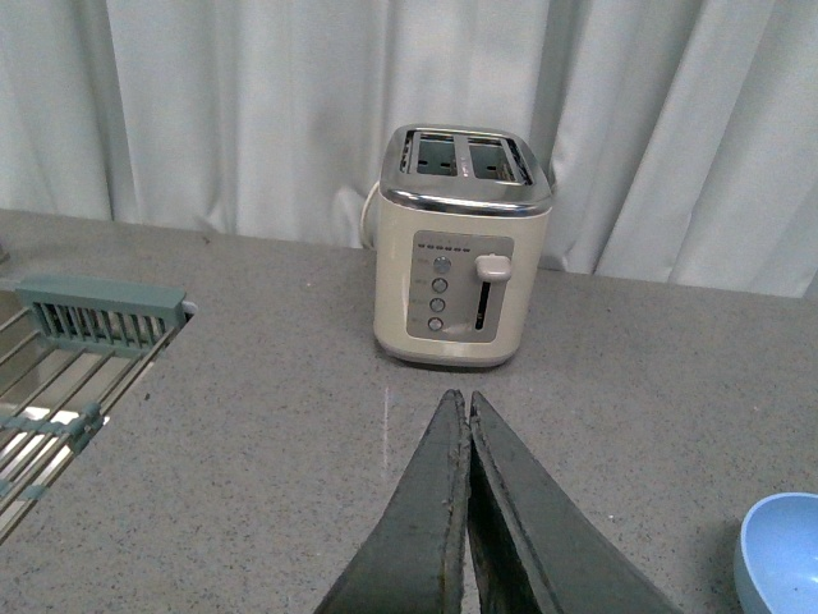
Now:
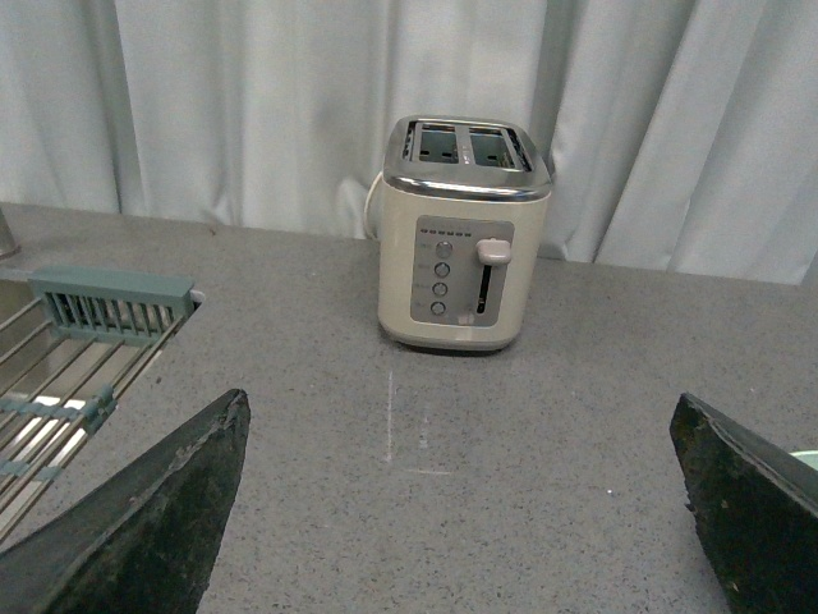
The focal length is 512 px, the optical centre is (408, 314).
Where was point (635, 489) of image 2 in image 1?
[637, 514]
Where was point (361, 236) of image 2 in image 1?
[357, 245]
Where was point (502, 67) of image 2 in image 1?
[503, 76]
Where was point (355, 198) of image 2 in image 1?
[352, 207]
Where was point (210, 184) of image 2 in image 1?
[204, 192]
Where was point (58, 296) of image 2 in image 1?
[46, 306]
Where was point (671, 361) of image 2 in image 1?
[673, 378]
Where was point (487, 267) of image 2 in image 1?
[486, 284]
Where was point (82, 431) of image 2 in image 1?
[67, 449]
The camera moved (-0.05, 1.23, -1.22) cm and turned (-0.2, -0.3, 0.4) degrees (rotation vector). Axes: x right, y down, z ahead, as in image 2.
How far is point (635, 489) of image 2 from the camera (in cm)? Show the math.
Match in image 1: (637, 514)
Lens distortion: small
With the camera's turn undone = (637, 514) rotated by (0.2, 0.3, -0.4) degrees = (641, 511)
Parallax in y = 511 - 489 = 22 px
Pixels from centre = 511 - 314 = 197 px
Depth = (focal length × move down - pixels from centre × move ahead) / parallax = (512 × 1.23 - 197 × (-1.22)) / 22 = (629.76 - (-240.34)) / 22 = 870.1 / 22 = 39.6 cm
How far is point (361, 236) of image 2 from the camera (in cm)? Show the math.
Match in image 1: (357, 245)
Lens distortion: small
With the camera's turn undone = (357, 245) rotated by (0.2, 0.3, -0.4) degrees = (359, 244)
Parallax in y = 244 - 236 = 8 px, too small to triangulate
Depth ≈ 74.4 cm
